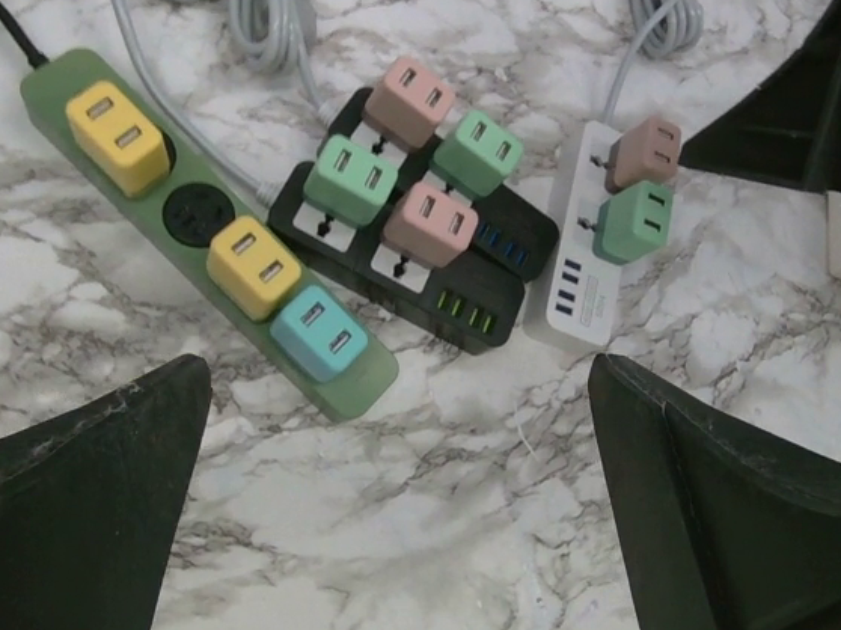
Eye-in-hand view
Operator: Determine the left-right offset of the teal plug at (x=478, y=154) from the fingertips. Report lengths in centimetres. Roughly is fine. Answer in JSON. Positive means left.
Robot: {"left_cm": -3}
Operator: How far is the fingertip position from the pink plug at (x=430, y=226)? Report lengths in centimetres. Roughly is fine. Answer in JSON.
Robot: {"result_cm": 20}
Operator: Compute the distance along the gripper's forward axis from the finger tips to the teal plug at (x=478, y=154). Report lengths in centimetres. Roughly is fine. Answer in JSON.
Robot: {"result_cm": 21}
